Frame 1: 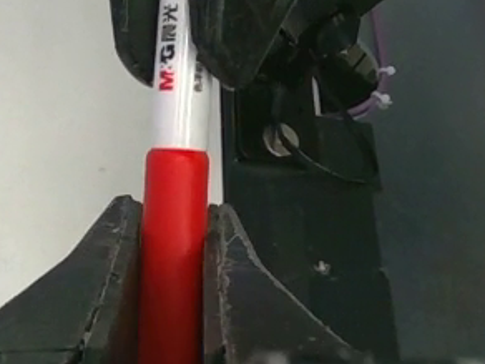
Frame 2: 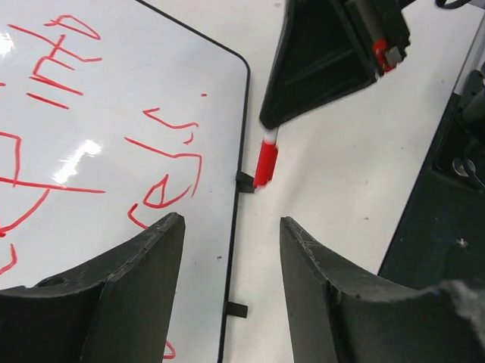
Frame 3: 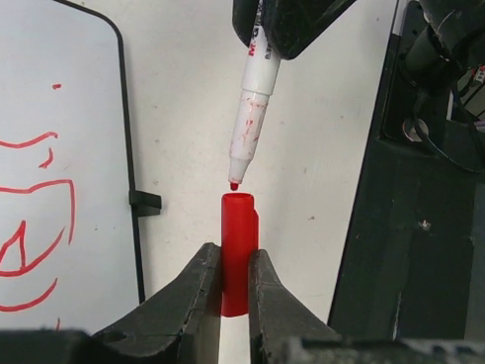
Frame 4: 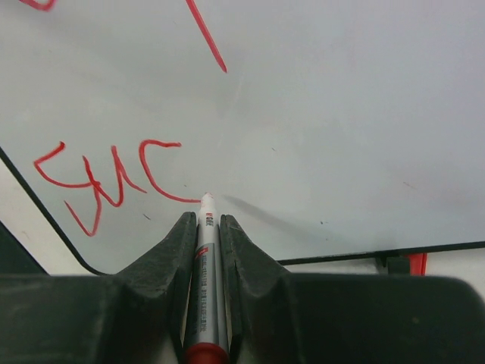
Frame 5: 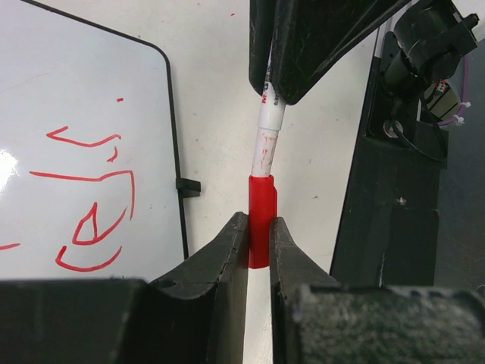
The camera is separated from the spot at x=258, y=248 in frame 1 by 0.542 m.
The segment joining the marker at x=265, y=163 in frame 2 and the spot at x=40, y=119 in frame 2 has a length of 0.213 m.
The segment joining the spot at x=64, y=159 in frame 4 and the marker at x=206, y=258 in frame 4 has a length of 0.146 m.
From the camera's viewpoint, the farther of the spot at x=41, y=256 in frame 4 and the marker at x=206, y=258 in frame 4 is the spot at x=41, y=256 in frame 4.
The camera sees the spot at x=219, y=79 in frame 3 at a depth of 0.463 m.
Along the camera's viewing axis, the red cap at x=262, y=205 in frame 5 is 0.140 m out.
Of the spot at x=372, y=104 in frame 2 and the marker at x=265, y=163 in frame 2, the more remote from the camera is the spot at x=372, y=104 in frame 2.
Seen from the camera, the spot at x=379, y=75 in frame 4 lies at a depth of 0.161 m.
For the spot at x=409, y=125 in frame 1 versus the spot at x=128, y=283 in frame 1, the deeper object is the spot at x=409, y=125 in frame 1.
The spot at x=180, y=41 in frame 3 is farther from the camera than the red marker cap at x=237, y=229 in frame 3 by 0.333 m.
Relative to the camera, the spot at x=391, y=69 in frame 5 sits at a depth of 0.451 m.
